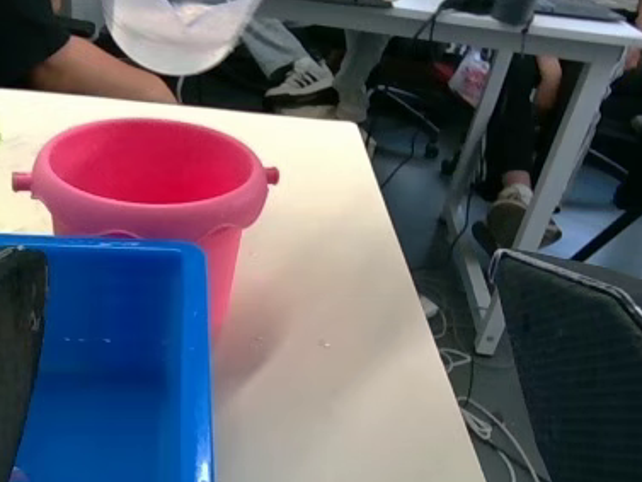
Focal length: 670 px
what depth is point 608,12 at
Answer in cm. approximately 135.0cm
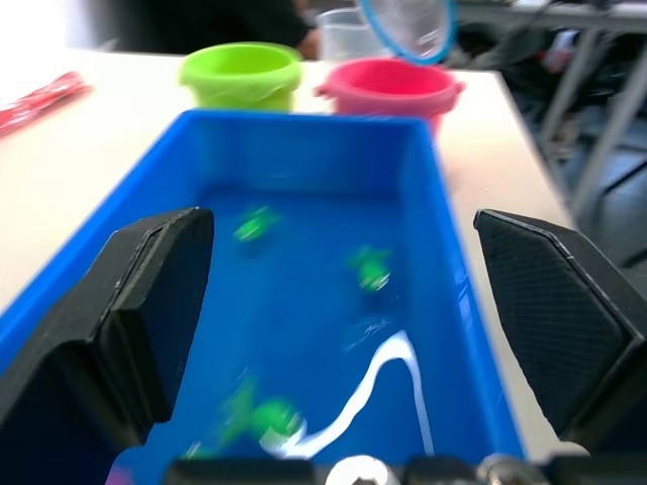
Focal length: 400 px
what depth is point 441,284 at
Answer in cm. approximately 19.3cm
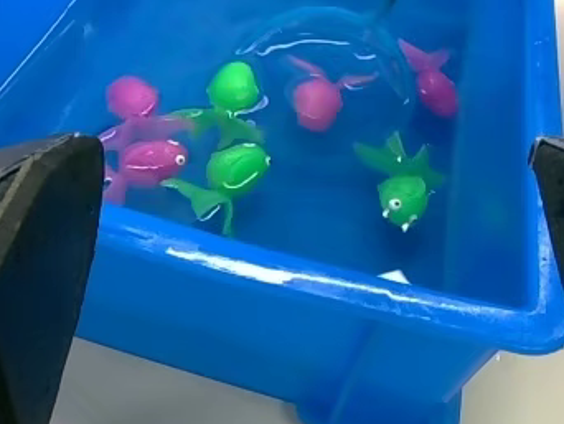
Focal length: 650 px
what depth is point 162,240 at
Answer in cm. approximately 14.0cm
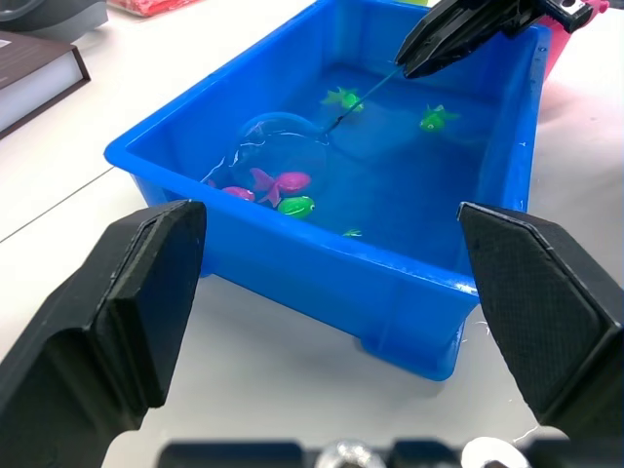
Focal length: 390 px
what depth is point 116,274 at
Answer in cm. approximately 6.0cm
